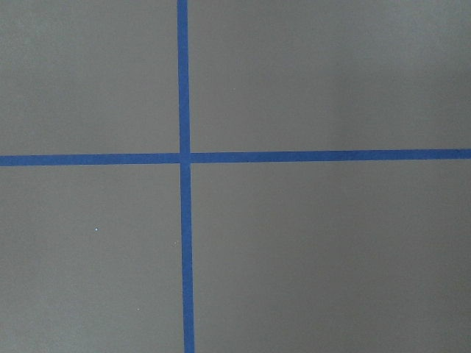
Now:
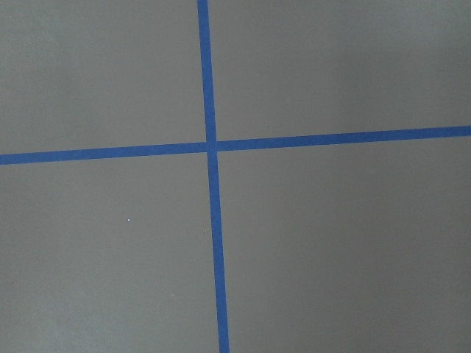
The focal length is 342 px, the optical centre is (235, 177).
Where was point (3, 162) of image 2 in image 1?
out of view
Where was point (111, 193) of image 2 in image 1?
[81, 200]
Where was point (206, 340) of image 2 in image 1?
[171, 352]
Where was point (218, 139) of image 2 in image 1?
[192, 151]
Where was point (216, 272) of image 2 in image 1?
[184, 284]
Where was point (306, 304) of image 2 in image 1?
[273, 320]
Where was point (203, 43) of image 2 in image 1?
[181, 55]
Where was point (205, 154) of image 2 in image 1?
[178, 165]
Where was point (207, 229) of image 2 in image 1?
[177, 240]
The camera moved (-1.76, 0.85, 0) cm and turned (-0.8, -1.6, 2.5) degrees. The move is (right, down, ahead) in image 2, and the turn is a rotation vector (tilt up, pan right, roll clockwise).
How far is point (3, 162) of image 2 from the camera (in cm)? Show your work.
Same point in image 1: out of view, so can't triangulate
Depth by eye ≈ 33.8 cm
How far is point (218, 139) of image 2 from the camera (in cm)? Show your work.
Same point in image 1: (192, 151)
Lens distortion: small
With the camera's turn undone = (192, 151) rotated by (0.8, 1.6, -2.5) degrees = (200, 148)
Parallax in x = 200 - 218 = -18 px
Pixels from centre = 200 - 235 = -35 px
Depth = (focal length · move right - pixels from centre · move ahead) / parallax = (342 · (-1.76) - (-35) · 0) / (-18) = (-601.92 - 0) / (-18) = -601.92 / (-18) = 33.4 cm
